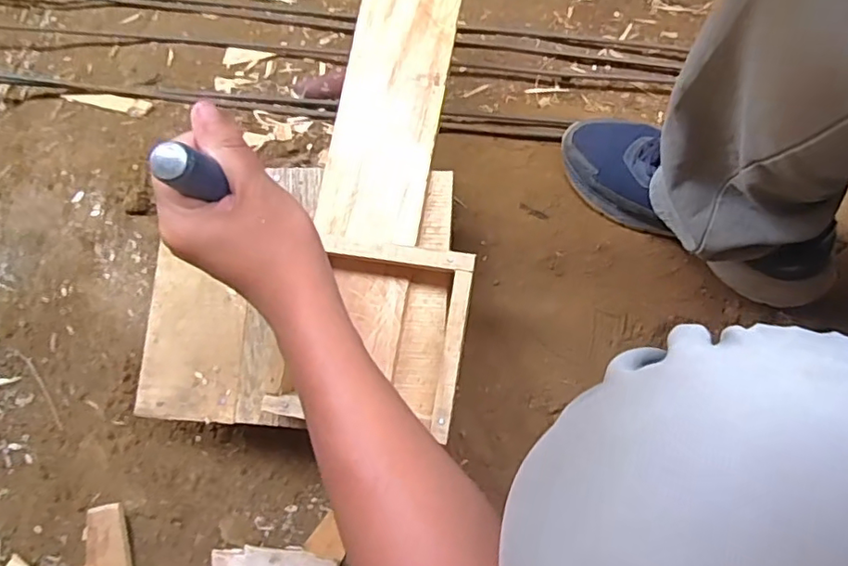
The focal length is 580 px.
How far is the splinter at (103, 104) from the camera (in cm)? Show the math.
Opposite edges: (63, 95), (150, 110)
Physical size ≈ 10.9 cm
Size in pixels = √((150 - 63)² + (110 - 95)²) = 88 px
Depth = focal length · physical size / size in pixels = 580 · 10.9 / 88 = 71.8 cm
